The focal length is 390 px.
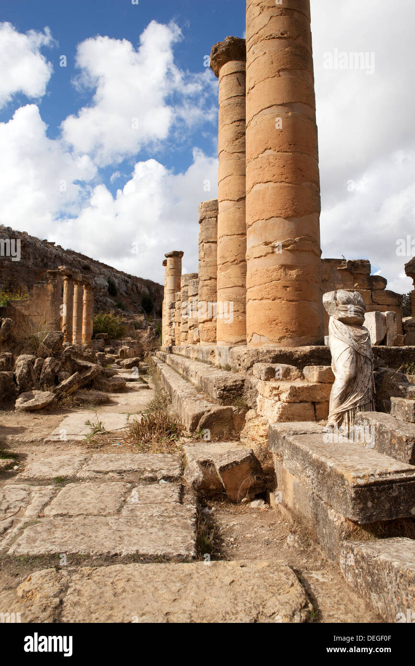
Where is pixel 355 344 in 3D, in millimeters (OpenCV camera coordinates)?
(1269, 96, 3363)

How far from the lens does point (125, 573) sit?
6.73 ft

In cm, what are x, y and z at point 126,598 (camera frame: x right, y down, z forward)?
(-38, 125, 185)

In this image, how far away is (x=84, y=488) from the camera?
3.26m

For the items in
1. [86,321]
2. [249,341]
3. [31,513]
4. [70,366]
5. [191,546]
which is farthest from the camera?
[86,321]

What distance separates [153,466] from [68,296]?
59.4 ft

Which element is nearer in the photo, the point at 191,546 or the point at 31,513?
the point at 191,546

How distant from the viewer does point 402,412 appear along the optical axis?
309cm

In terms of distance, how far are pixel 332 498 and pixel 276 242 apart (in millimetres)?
3400

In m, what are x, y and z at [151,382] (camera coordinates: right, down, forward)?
(-1.72, 1.51, 12.09)

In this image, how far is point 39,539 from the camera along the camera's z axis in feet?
7.88

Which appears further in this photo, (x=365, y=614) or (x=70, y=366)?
(x=70, y=366)

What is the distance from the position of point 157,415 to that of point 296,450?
98.6 inches

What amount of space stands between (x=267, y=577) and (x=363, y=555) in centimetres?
50

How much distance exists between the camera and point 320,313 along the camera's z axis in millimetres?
5039

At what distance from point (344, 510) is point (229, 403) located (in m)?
2.49

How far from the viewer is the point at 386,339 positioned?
228 inches

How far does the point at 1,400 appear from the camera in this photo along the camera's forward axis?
689 centimetres

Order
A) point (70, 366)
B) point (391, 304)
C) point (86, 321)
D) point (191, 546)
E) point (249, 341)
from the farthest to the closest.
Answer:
point (86, 321) > point (391, 304) > point (70, 366) > point (249, 341) > point (191, 546)

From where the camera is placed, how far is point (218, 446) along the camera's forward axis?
157 inches

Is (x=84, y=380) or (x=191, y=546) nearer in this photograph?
(x=191, y=546)

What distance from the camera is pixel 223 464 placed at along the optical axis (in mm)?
3281

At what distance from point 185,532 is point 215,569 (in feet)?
1.52
